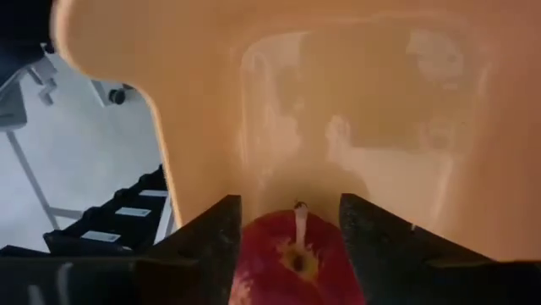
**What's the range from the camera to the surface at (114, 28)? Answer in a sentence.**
The surface at (114, 28) lies at roughly 0.079 metres from the camera.

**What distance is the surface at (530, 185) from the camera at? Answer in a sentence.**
The distance between the camera and the surface at (530, 185) comes out to 0.114 metres.

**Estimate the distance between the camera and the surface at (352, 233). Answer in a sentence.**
From the viewpoint of this photo, the surface at (352, 233) is 0.095 metres away.

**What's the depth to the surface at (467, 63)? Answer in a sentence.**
The z-distance from the camera to the surface at (467, 63) is 0.104 metres.

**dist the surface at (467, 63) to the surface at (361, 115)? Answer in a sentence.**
The segment joining the surface at (467, 63) and the surface at (361, 115) has a length of 0.043 metres.

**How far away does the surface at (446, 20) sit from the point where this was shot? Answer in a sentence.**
The z-distance from the camera to the surface at (446, 20) is 0.100 metres.

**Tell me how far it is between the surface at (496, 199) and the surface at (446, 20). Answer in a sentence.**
The segment joining the surface at (496, 199) and the surface at (446, 20) has a length of 0.081 metres.

